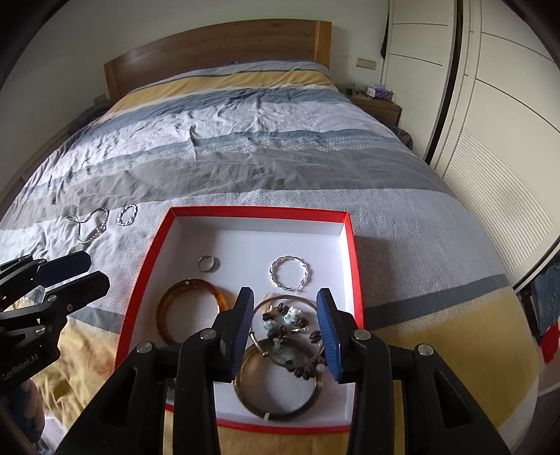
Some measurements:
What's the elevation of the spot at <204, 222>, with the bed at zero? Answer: roughly 0.6 inches
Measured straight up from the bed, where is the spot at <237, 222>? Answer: roughly 0.7 inches
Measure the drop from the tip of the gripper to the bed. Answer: roughly 2.5 inches
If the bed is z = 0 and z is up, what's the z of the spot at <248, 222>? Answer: roughly 0.7 inches
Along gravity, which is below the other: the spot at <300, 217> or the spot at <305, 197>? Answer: the spot at <305, 197>
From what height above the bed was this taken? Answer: roughly 7.3 inches
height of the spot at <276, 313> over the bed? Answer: roughly 0.0 inches
